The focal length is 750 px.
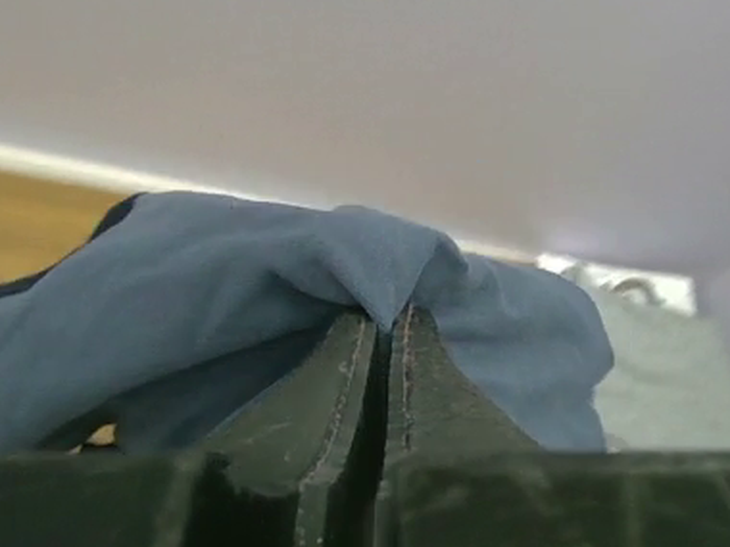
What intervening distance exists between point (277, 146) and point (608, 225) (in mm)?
395

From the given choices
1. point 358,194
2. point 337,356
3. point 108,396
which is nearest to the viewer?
point 337,356

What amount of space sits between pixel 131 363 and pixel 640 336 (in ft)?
2.468

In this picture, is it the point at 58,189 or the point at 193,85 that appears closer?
the point at 193,85

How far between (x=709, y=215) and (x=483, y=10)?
43.3cm

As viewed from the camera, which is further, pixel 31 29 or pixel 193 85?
pixel 193 85

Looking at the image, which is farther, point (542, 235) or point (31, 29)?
point (542, 235)

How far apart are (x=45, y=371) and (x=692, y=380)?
0.790 meters

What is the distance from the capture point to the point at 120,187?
0.708 meters

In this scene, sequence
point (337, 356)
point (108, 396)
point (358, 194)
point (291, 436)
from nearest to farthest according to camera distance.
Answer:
point (291, 436), point (337, 356), point (108, 396), point (358, 194)

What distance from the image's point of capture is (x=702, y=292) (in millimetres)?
984

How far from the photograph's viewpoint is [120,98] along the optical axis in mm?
636

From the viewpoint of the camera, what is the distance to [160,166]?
712 millimetres

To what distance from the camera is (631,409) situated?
0.762m

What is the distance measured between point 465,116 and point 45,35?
1.153ft

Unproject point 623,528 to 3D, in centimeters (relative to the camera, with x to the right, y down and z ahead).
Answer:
(1.1, 1.1, 3.2)

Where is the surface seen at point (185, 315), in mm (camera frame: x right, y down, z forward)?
(-35, 8, 150)

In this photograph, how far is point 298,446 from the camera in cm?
8.0

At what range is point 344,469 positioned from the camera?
73mm

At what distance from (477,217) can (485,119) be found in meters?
0.157

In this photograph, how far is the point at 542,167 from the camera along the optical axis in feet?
2.459

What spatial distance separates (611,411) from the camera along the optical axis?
74.8 centimetres

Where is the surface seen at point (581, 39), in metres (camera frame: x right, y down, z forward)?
(0.181, -0.196, 0.609)
